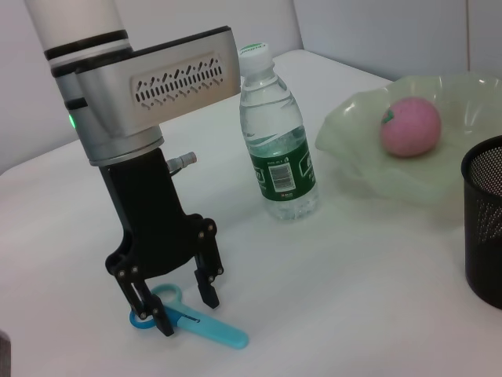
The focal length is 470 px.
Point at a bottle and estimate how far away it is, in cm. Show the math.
Position in the image: (274, 150)
Opposite edges: (252, 44), (295, 218)
Size in pixels = sqrt((295 - 252)^2 + (218 - 44)^2) = 179 px
Real size ≈ 17.9 cm
Distance = focal length * real size / size in pixels = 470 * 17.9 / 179 = 47.0 cm
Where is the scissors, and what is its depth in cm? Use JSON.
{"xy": [205, 327], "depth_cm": 40.2}
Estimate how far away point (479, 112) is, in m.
0.524
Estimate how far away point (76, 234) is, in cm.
58.9
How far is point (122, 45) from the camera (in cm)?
31.4
